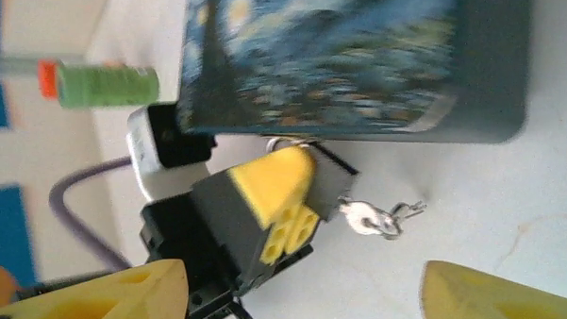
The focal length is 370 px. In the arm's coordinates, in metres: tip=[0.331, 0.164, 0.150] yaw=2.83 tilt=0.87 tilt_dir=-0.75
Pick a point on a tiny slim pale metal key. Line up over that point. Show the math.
Tiny slim pale metal key: pixel (363, 219)
Where the gripper would land: (503, 188)
Error right in the picture: about -0.041 m
Error up in the picture: about -0.012 m
Picture right, in the arm's axes = (cos(yaw), sin(yaw)) = (cos(2.83), sin(2.83)) = (-0.952, 0.307)
Picture up, in the arm's axes = (-sin(yaw), cos(yaw)) = (-0.307, -0.952)
Move = error right * picture right + error up * picture up = -0.041 * (-0.952, 0.307) + (-0.012) * (-0.307, -0.952) = (0.043, -0.001) m
Goal = tip + move = (0.331, 0.164) + (0.043, -0.001) = (0.374, 0.163) m
Distance to move = sqrt(0.043^2 + (-0.001)^2) = 0.043 m
Lined up already (within 0.02 m)? 0.043 >= 0.02, so no
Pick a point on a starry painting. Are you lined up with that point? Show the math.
Starry painting: pixel (358, 23)
Where the gripper would land: (503, 188)
Error right in the picture: about -0.021 m
Error up in the picture: about 0.072 m
Picture right, in the arm's axes = (cos(yaw), sin(yaw)) = (cos(2.83), sin(2.83)) = (-0.952, 0.307)
Picture up, in the arm's axes = (-sin(yaw), cos(yaw)) = (-0.307, -0.952)
Move = error right * picture right + error up * picture up = -0.021 * (-0.952, 0.307) + 0.072 * (-0.307, -0.952) = (-0.002, -0.075) m
Goal = tip + move = (0.331, 0.164) + (-0.002, -0.075) = (0.329, 0.089) m
Distance to move = sqrt((-0.002)^2 + (-0.075)^2) = 0.075 m
Lined up (within 0.02 m)? 0.075 >= 0.02, so no
